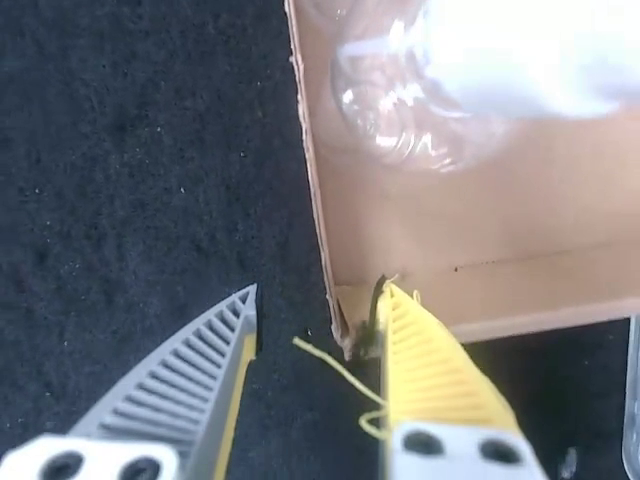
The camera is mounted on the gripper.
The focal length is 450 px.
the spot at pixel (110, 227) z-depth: 17.2cm
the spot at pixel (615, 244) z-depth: 17.8cm
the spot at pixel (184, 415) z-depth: 8.4cm
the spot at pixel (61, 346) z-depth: 17.7cm
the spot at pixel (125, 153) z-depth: 16.8cm
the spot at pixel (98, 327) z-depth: 17.7cm
